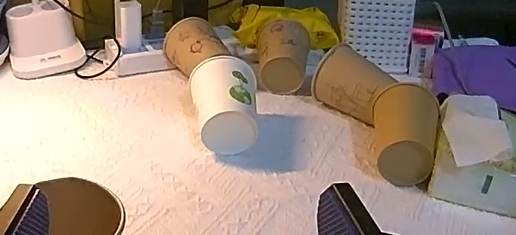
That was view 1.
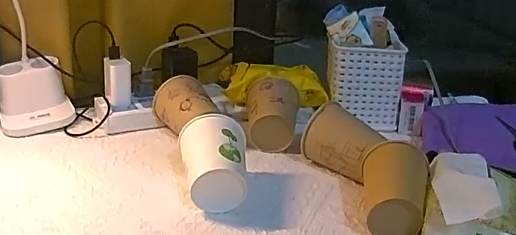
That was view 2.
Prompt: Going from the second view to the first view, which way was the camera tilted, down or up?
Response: down

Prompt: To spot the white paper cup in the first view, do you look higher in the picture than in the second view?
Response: yes

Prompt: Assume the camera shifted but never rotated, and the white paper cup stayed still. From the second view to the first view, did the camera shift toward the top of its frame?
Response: no

